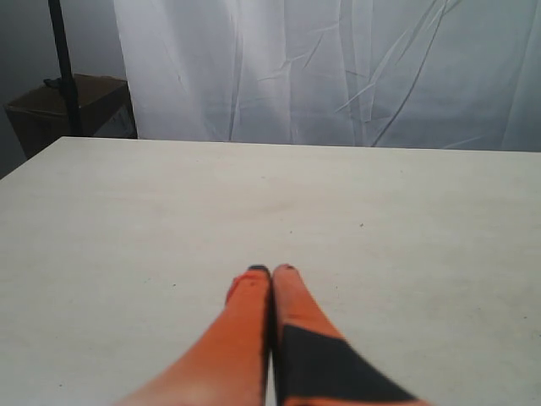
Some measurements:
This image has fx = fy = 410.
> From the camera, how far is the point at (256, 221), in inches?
The camera is 19.6 in from the point at (256, 221).
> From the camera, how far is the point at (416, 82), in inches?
The camera is 30.4 in from the point at (416, 82).
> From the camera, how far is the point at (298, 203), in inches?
The camera is 21.0 in from the point at (298, 203).
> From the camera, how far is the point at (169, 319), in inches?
The camera is 14.4 in from the point at (169, 319).
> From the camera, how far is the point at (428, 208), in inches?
The camera is 20.6 in from the point at (428, 208).
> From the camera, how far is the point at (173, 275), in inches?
The camera is 16.3 in from the point at (173, 275).
